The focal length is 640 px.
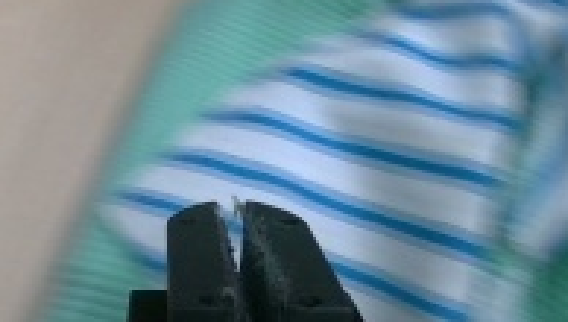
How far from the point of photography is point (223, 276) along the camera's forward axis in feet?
0.264

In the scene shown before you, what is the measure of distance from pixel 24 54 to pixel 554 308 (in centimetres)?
17.6

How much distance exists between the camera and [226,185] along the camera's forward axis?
170 mm

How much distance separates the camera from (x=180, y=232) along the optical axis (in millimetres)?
90

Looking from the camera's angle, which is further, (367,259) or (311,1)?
(311,1)

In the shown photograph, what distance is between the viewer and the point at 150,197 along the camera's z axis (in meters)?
0.169

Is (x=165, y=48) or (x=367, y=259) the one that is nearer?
(x=367, y=259)

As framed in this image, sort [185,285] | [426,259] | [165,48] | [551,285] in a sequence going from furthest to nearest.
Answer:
[165,48] > [551,285] > [426,259] > [185,285]

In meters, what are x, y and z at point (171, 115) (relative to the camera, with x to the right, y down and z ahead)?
(-0.035, -0.014, 0.196)

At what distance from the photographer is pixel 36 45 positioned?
0.206 m

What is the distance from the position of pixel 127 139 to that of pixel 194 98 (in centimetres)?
2.6

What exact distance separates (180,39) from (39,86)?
0.161 ft

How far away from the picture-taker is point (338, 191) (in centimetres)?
17.0

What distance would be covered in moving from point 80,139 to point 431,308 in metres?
0.111

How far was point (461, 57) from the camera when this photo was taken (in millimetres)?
182

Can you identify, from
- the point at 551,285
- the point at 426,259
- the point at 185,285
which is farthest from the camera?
the point at 551,285

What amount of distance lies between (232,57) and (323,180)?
0.063 metres

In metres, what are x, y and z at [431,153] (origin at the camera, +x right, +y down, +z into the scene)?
(0.036, -0.001, 0.171)

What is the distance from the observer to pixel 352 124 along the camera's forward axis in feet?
0.582

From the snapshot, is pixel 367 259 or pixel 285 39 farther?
pixel 285 39

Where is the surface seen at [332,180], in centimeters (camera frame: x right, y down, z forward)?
(1.2, 0.5, 17.2)

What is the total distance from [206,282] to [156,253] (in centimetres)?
9.0

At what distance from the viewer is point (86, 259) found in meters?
0.167
